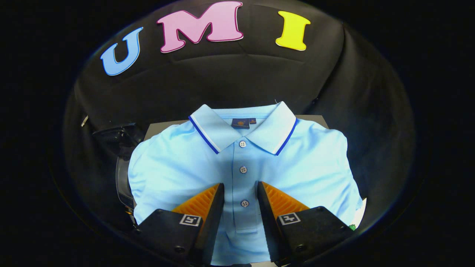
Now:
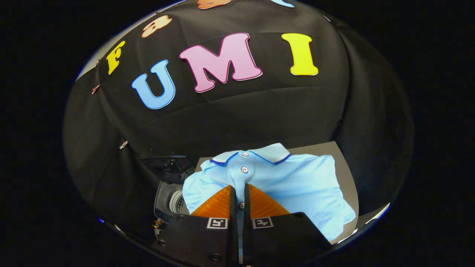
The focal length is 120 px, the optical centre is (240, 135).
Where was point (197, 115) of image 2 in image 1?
[159, 78]
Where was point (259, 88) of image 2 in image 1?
[235, 51]
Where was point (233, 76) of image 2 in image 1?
[209, 37]
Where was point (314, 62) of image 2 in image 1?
[304, 39]
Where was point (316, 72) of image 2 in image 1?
[303, 49]
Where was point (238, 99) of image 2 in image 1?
[207, 61]
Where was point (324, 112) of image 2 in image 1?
[300, 90]
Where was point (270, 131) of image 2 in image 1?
[237, 100]
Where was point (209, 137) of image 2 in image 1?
[169, 104]
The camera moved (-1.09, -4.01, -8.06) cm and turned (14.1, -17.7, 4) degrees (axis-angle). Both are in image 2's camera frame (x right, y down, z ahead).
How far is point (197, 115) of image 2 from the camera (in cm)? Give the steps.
In image 1: (159, 78)
Lens distortion: too large to triangulate
Depth ≈ 66.1 cm
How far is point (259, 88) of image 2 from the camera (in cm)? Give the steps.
In image 1: (235, 51)
Lens distortion: too large to triangulate
Depth ≈ 55.2 cm
